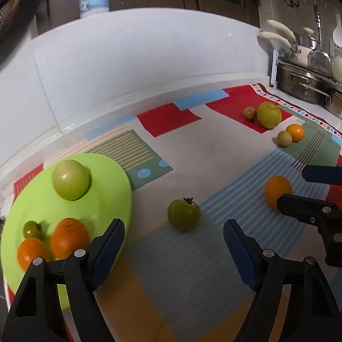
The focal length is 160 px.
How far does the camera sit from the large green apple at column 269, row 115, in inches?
9.2 inches

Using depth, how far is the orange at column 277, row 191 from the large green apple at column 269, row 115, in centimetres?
17.2 centimetres

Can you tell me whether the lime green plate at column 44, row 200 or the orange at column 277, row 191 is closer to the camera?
The orange

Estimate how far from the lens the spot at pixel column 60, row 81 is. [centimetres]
20.7 centimetres

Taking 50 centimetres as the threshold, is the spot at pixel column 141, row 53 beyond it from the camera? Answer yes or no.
No

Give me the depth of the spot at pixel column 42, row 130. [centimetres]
23.2 centimetres

